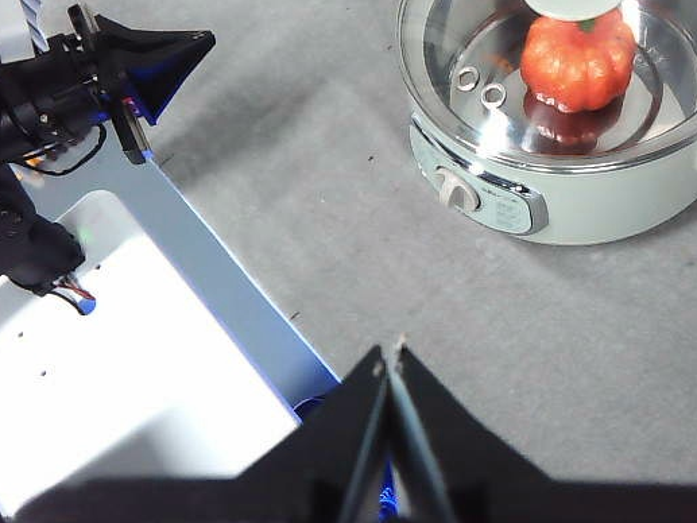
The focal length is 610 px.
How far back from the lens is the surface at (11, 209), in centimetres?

48.1cm.

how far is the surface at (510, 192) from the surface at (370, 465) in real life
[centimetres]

31.0cm.

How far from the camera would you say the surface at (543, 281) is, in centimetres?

46.8cm.

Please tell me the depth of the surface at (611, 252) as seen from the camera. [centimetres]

46.1cm.

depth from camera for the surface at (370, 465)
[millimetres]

100mm.

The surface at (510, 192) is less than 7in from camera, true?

No.

